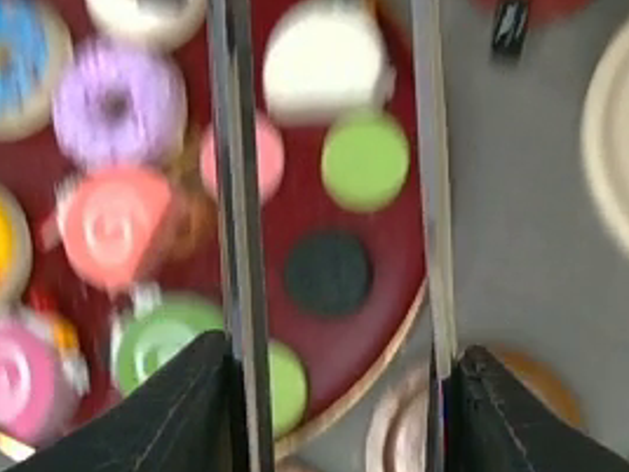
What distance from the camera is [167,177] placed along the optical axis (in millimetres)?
485

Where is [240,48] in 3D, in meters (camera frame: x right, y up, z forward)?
(-0.011, 0.028, 0.138)

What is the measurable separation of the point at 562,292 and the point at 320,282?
0.392 ft

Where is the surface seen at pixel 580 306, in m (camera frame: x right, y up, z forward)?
(0.131, -0.035, 0.447)

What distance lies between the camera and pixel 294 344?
0.465 m

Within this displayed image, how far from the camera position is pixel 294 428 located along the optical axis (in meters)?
0.452

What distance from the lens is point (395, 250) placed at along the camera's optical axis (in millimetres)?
462

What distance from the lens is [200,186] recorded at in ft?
1.579

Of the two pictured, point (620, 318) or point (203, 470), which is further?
point (620, 318)

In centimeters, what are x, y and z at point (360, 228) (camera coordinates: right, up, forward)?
(2.4, 0.3, 46.6)

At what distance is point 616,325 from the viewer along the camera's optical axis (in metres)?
0.443

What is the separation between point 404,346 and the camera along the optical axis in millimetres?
458

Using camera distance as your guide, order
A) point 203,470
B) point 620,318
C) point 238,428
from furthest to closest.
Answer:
1. point 620,318
2. point 238,428
3. point 203,470

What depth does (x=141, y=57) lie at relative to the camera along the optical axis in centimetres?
46.5

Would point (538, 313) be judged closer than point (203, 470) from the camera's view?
No

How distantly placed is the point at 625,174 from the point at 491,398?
1.156 ft

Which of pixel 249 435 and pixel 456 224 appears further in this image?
pixel 456 224

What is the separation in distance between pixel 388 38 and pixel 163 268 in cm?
16.3

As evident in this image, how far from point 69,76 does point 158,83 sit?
0.047 m

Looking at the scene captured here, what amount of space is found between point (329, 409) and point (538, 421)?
1.132 feet

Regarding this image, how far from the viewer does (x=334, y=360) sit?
1.509 ft

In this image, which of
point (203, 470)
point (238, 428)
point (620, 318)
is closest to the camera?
point (203, 470)

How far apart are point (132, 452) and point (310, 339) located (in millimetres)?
371
